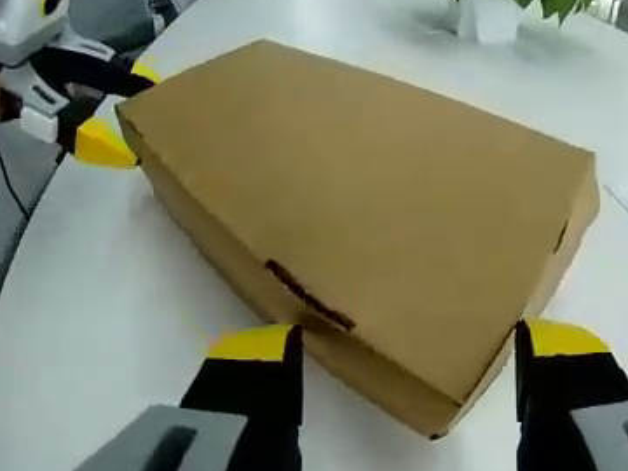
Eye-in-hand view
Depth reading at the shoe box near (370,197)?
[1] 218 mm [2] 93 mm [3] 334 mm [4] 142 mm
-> [4] 142 mm
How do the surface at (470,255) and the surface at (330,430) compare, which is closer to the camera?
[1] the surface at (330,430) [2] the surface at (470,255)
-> [2] the surface at (470,255)
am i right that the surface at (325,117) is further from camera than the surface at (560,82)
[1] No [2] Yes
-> [1] No
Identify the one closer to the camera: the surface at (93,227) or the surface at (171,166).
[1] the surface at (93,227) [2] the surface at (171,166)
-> [2] the surface at (171,166)
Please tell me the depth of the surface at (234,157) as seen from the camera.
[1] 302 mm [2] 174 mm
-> [2] 174 mm
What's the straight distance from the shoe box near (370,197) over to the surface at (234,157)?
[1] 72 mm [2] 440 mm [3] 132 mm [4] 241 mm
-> [1] 72 mm
